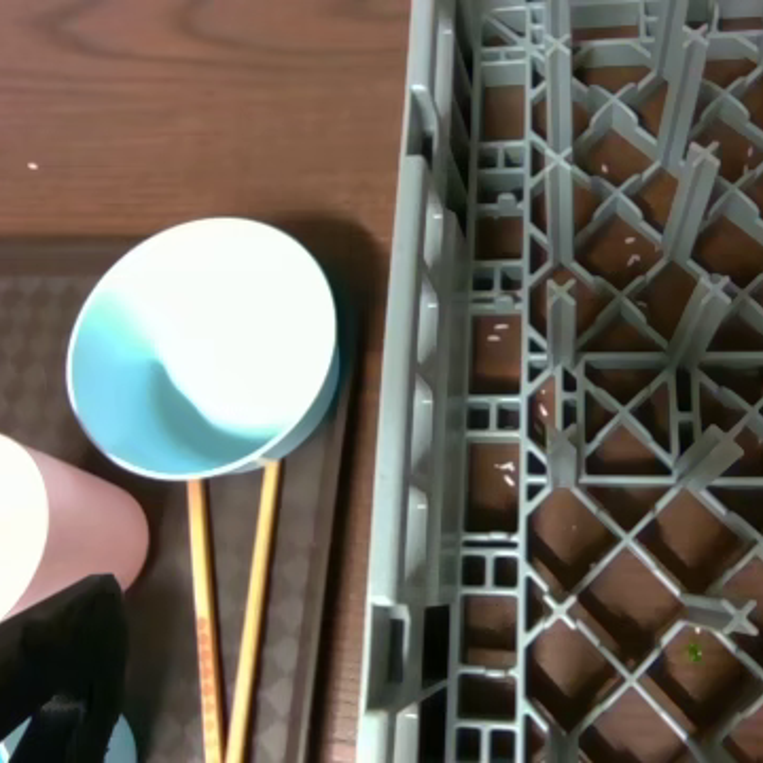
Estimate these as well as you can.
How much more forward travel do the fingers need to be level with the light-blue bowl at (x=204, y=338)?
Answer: around 243 millimetres
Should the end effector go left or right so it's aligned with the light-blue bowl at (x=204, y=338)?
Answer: left
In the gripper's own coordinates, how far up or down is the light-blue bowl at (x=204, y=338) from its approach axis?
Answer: 51 millimetres down
